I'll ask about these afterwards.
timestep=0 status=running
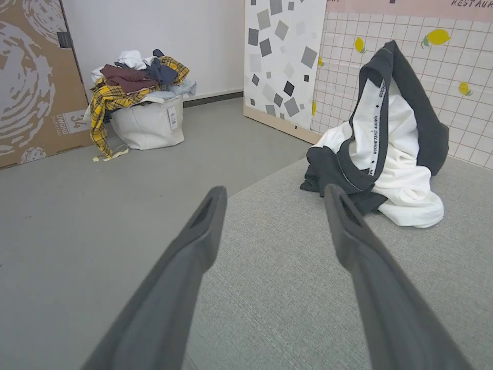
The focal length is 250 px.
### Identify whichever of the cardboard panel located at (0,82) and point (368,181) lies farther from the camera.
cardboard panel located at (0,82)

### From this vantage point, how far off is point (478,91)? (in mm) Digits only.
735

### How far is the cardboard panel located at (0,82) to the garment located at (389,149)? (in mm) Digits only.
1377

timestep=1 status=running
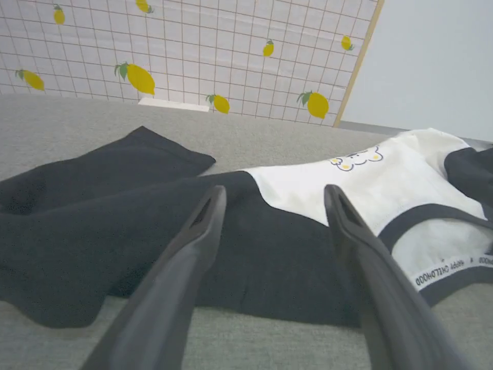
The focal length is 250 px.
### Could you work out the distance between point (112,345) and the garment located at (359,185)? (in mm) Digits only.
229

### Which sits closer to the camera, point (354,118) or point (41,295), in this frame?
point (41,295)

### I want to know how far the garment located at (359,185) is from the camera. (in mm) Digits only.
235

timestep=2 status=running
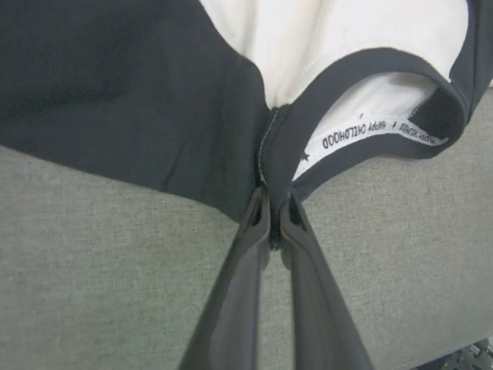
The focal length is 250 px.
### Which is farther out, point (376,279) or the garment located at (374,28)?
point (376,279)

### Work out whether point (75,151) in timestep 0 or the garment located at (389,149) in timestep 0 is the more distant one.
point (75,151) in timestep 0

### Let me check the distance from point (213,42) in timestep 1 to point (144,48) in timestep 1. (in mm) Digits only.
204

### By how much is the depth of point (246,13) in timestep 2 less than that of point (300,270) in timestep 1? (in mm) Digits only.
46

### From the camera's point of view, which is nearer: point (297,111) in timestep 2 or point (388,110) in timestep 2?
point (297,111) in timestep 2

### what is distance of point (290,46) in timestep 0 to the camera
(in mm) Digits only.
1209

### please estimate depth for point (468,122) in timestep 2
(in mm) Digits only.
176

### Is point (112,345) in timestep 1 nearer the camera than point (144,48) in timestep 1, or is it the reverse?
point (112,345) in timestep 1

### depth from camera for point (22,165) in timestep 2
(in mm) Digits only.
120

